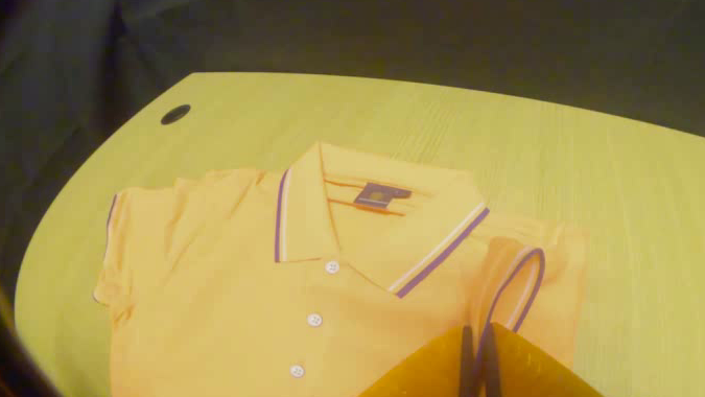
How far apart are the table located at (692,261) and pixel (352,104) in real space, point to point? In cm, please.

37.8

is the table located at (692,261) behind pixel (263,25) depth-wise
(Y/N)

N

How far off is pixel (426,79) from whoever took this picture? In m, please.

0.393

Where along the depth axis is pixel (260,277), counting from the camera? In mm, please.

228

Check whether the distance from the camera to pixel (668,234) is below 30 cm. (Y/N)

Y

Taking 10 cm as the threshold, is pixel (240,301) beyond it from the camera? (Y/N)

Y

